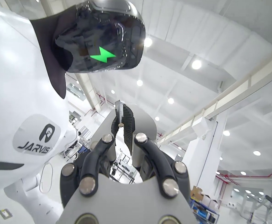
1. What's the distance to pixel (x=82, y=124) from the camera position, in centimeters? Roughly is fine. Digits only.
768
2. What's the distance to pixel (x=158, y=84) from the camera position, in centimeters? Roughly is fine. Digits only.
532
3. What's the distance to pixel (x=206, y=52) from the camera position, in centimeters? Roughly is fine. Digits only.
347
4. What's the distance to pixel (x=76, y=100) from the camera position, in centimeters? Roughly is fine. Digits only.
804
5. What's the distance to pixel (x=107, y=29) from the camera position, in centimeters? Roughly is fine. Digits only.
23
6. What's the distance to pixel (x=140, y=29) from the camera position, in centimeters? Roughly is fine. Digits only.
25
